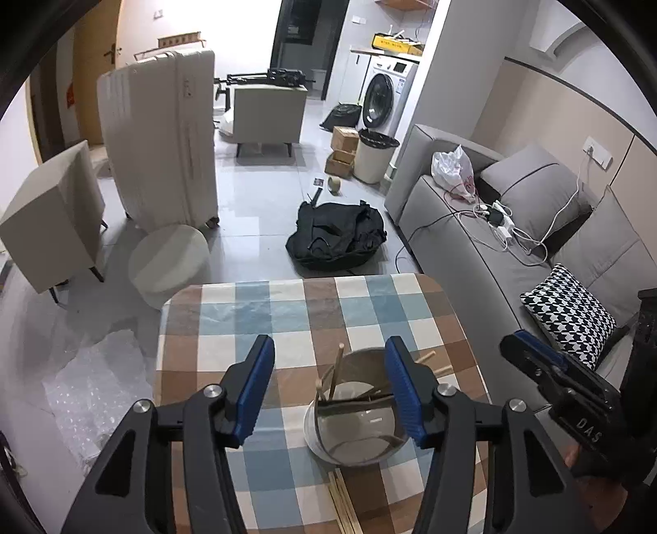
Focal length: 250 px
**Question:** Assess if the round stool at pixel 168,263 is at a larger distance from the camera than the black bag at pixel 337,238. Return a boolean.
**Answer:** False

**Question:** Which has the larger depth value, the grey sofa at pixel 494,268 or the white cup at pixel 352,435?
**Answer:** The grey sofa

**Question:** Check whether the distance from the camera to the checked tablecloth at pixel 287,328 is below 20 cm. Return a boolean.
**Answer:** False

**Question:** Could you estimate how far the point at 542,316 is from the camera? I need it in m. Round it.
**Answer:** Roughly 0.49 m

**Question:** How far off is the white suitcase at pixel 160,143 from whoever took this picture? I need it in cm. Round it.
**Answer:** Roughly 54 cm

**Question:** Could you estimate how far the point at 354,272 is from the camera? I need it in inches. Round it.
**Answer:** Roughly 39 in

